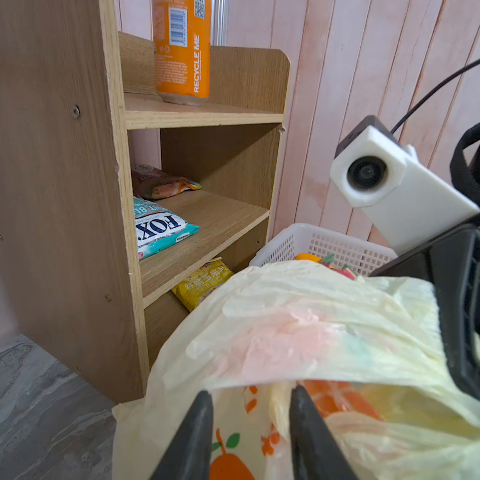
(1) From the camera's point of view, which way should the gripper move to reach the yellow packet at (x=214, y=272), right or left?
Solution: left
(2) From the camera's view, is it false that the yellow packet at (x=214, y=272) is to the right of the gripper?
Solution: yes
